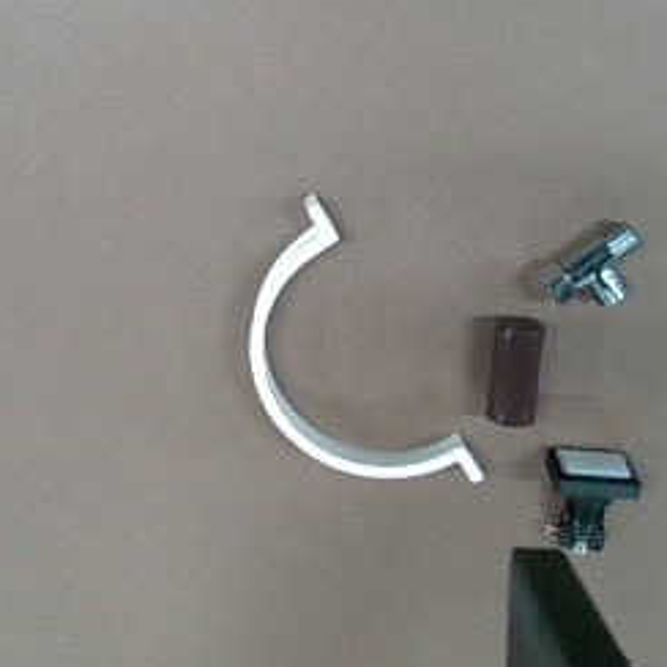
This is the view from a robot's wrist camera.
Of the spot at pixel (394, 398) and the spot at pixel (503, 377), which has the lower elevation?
The spot at pixel (394, 398).
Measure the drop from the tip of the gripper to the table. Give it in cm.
47.3 cm.
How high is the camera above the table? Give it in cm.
62.2 cm.
